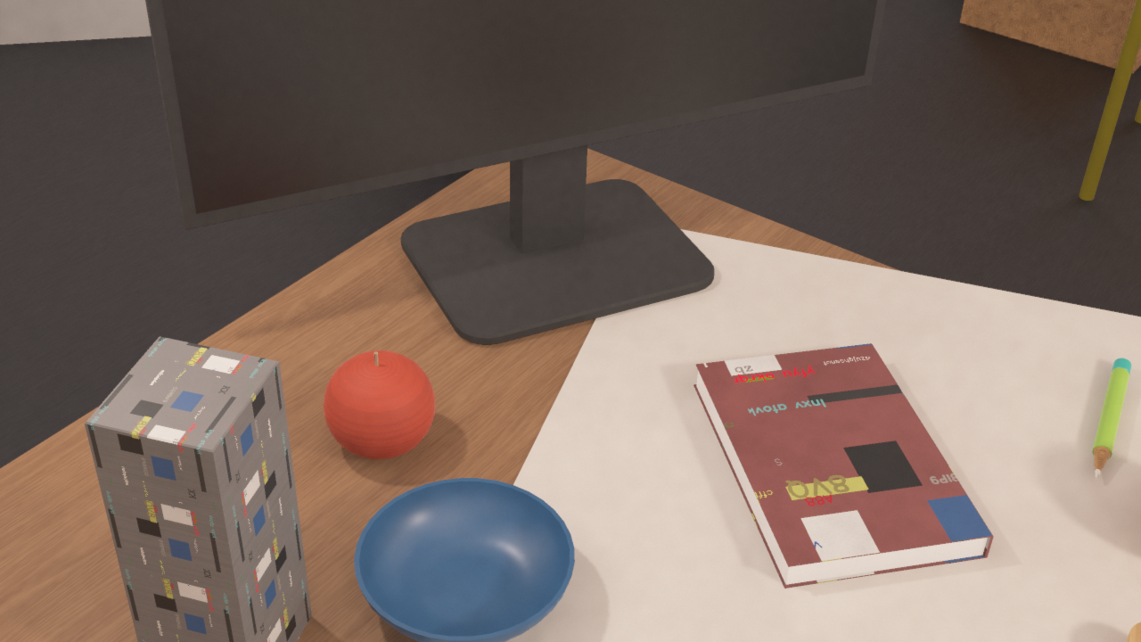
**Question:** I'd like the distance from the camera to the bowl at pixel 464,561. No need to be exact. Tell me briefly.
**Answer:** It's roughly 86 cm from the lens.

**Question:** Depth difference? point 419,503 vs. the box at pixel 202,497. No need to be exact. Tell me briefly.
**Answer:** 19 cm more distance.

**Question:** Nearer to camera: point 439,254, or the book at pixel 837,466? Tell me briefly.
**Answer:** Should be the book at pixel 837,466.

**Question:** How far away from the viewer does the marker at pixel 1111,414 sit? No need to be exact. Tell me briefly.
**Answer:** I'd say 97 cm.

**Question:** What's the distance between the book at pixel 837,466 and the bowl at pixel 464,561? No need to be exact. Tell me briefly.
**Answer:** 25 cm or so.

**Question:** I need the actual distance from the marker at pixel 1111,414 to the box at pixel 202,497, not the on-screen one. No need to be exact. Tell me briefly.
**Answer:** 63 cm or so.

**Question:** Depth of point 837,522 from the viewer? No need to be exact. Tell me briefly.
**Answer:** It's roughly 87 cm from the lens.

